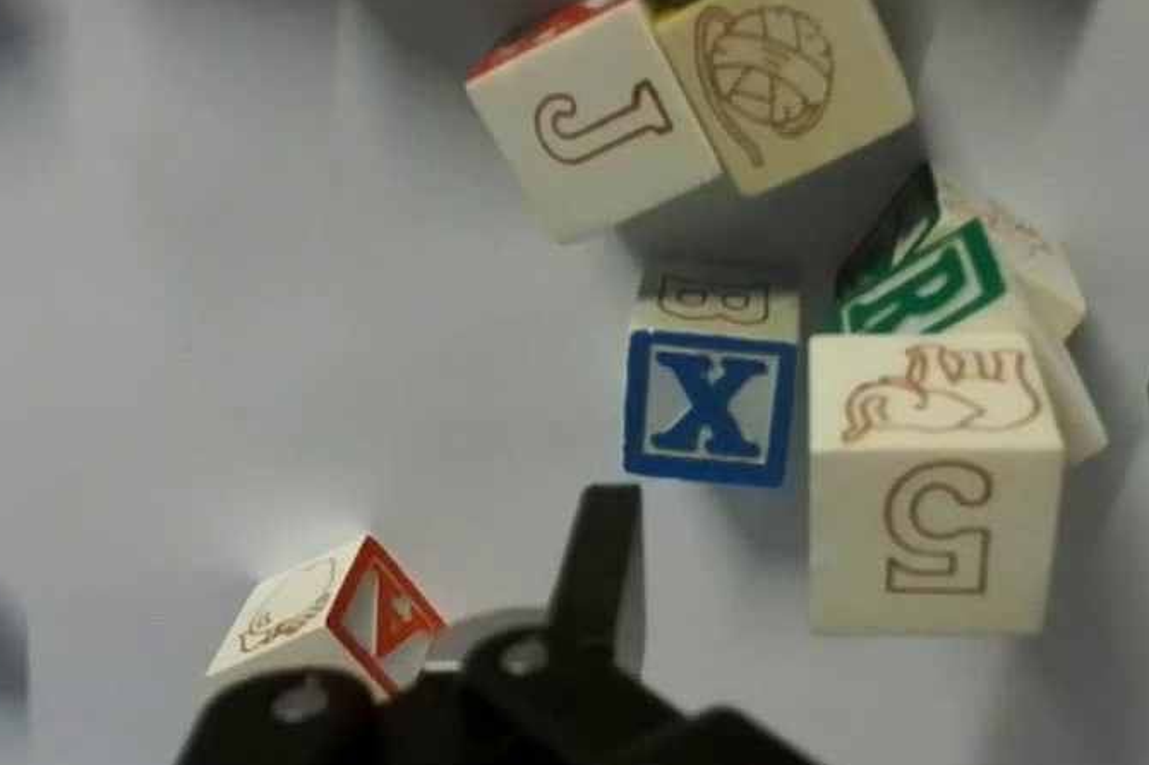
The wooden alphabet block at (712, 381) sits 8.4 inches from the camera.
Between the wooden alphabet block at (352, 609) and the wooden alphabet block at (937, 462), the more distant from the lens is the wooden alphabet block at (352, 609).
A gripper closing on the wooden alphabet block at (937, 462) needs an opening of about 1.2 inches.
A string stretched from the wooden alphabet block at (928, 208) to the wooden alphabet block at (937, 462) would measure 2.6 inches.
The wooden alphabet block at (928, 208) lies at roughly 8.1 inches from the camera.
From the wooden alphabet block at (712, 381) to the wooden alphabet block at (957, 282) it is 2.0 inches.
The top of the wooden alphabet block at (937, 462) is 3.4 inches above the table.
